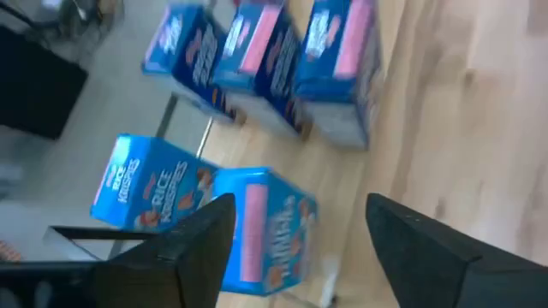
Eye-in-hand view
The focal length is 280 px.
Taken left-right from the claw, the bright blue cardboard cereal box at (x=260, y=231) is located 2 centimetres to the left.
Counting only the direction the gripper points, the bright blue cardboard cereal box at (x=260, y=231) is ahead of the jaw tips by 4 centimetres.
Measured in the wrist cam image, the bright blue cardboard cereal box at (x=260, y=231)'s vertical distance from the end effector's aim line is 4 centimetres down.
